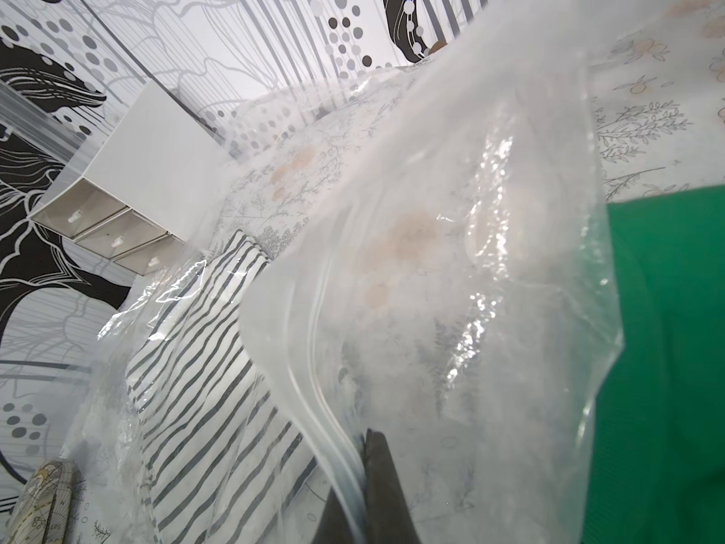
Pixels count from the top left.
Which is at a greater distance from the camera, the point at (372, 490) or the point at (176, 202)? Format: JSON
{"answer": "point at (176, 202)"}
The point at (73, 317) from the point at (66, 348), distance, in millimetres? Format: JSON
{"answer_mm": 46}
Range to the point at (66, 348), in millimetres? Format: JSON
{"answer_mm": 455}
